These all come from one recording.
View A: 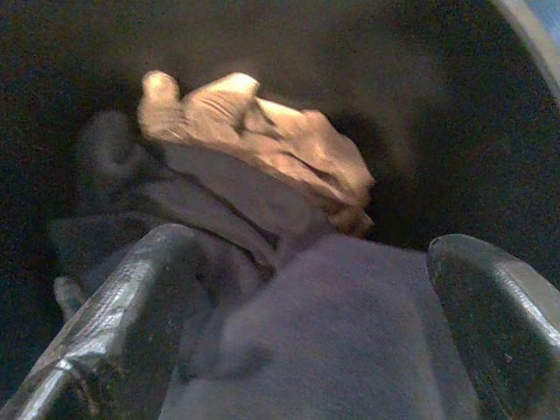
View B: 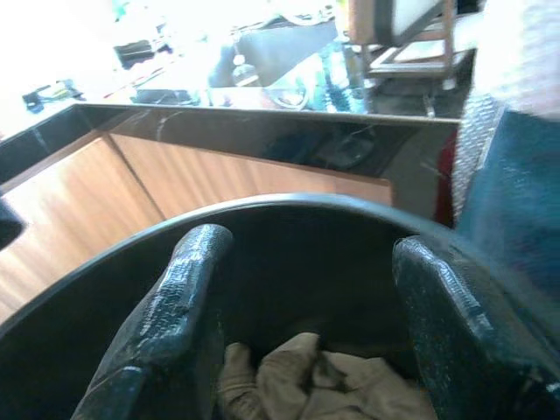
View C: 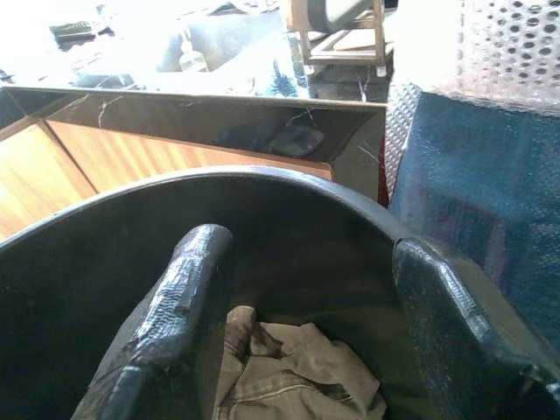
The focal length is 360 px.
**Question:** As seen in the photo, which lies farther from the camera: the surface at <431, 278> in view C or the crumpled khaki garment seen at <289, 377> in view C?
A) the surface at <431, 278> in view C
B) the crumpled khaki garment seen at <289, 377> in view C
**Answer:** B

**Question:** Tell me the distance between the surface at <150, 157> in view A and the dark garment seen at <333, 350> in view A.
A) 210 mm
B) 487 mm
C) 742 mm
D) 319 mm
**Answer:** A

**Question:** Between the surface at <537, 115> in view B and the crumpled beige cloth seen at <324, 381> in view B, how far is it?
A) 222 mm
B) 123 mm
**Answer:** A

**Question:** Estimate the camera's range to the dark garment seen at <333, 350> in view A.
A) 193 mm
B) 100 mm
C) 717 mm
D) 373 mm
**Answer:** B

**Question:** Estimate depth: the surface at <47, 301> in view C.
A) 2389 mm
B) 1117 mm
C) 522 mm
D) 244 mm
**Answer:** D

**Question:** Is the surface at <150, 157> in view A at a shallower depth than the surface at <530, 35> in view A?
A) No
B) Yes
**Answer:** A

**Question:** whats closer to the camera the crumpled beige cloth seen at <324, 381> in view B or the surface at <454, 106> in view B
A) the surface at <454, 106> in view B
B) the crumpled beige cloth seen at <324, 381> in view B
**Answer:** B

